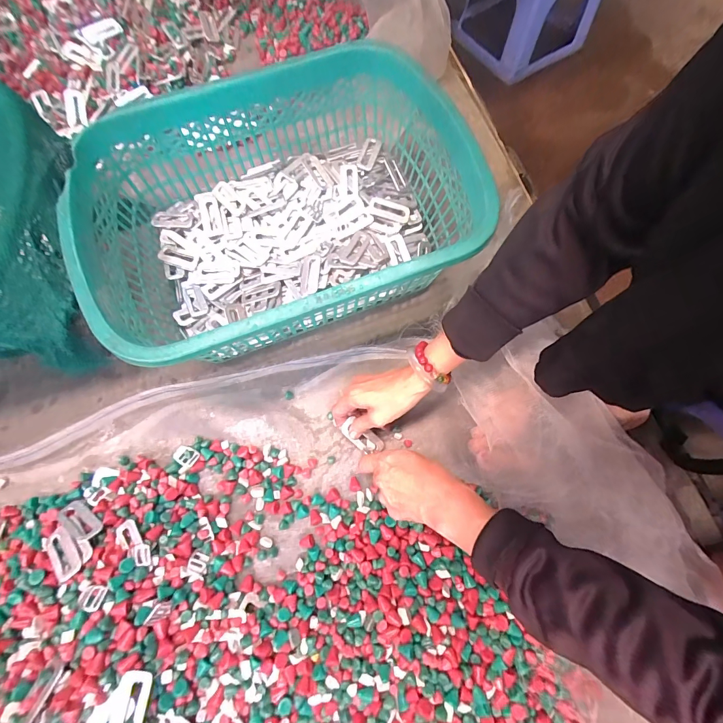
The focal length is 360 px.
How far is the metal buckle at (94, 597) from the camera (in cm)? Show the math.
Endpoints: (100, 585), (86, 612)
Real span ≈ 3.1 cm
Span in the image = sqrt((100 - 86)^2 + (612 - 585)^2) = 30 px
Depth = focal length * real span / span in the image = 360 * 3.1 / 30 = 37.2 cm
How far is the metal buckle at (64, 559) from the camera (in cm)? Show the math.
Endpoints: (54, 531), (73, 576)
Real span ≈ 5.2 cm
Span in the image = sqrt((73 - 54)^2 + (576 - 531)^2) = 49 px
Depth = focal length * real span / span in the image = 360 * 5.2 / 49 = 38.2 cm
